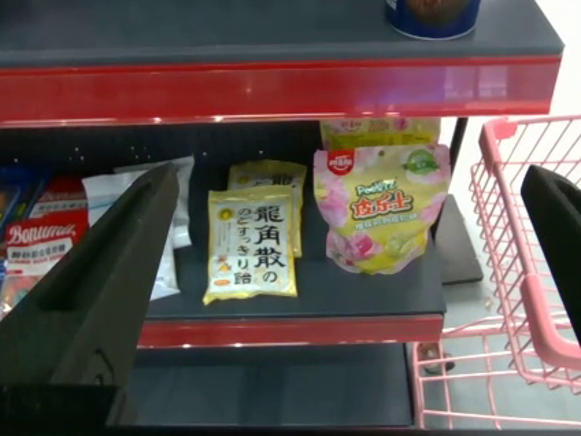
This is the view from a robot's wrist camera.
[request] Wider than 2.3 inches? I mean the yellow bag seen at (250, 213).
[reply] Yes
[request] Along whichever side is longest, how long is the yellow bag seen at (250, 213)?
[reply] The estimated length of the yellow bag seen at (250, 213) is 7 inches.
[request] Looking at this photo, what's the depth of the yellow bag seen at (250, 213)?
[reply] The camera depth at the yellow bag seen at (250, 213) is 28 inches.
